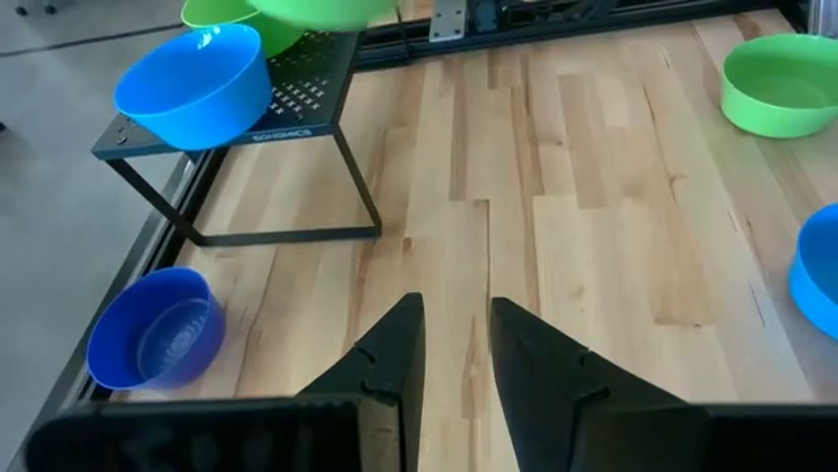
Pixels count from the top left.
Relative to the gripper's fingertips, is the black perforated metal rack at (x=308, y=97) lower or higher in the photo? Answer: higher
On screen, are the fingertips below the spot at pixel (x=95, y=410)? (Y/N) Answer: N
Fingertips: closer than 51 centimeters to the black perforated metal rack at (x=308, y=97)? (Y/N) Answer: Y
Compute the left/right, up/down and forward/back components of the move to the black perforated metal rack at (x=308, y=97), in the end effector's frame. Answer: left 10.6 centimeters / up 4.7 centimeters / forward 27.2 centimeters
